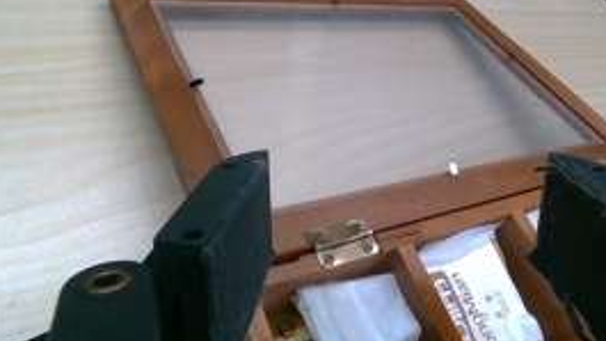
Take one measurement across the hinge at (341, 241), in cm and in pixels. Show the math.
True size ≈ 1.5 cm
Opposite edges: (337, 224), (348, 262)
Size in pixels = √((348 − 337)² + (262 − 224)²) = 40 px
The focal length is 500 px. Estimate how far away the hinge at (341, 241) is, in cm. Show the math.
Distance from the camera = focal length × true size / size in pixels = 500 × 1.5 / 40 = 18.8 cm
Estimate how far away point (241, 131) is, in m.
0.25
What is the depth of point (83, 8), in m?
0.26
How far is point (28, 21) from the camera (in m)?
0.24
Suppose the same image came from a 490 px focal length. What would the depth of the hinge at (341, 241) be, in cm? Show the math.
Distance from the camera = focal length × true size / size in pixels = 490 × 1.5 / 40 = 18.4 cm
